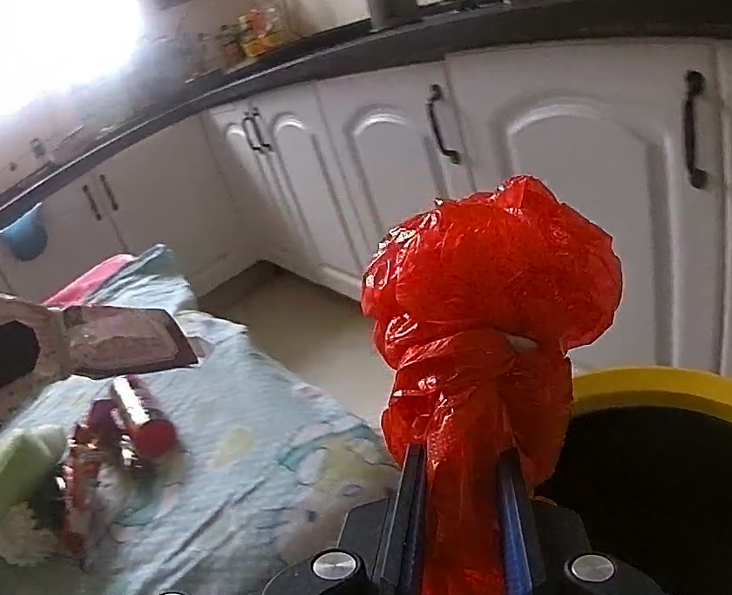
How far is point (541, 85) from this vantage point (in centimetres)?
59.4

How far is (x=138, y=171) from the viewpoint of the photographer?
64.35 inches

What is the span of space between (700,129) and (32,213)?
165.5cm

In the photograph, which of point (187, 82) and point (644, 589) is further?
point (187, 82)

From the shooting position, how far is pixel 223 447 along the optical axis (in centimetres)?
33.7

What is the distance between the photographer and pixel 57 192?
4.908 ft

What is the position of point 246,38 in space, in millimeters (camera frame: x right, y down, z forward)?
(-509, -1020, 1920)

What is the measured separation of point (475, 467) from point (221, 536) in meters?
0.209

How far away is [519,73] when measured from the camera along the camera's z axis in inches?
24.07

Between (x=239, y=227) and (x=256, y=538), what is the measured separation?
5.607 feet

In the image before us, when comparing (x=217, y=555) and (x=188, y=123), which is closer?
(x=217, y=555)

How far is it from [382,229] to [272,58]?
1.922 ft

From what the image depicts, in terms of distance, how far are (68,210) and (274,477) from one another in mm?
1582

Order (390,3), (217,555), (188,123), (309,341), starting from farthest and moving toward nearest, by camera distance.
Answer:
(188,123)
(309,341)
(390,3)
(217,555)

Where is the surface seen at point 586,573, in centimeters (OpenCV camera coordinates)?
(3.2, 4.2, 6.9)

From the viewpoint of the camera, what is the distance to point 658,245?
1.868ft

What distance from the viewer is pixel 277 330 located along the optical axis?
5.462ft

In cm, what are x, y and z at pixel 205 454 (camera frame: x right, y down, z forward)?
(-11.1, 10.2, 33.7)

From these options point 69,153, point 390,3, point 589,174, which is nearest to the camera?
point 589,174

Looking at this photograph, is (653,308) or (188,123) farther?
(188,123)

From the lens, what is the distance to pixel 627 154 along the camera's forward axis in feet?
1.784

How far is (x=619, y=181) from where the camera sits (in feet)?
1.877

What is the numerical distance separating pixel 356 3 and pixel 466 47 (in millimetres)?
1228
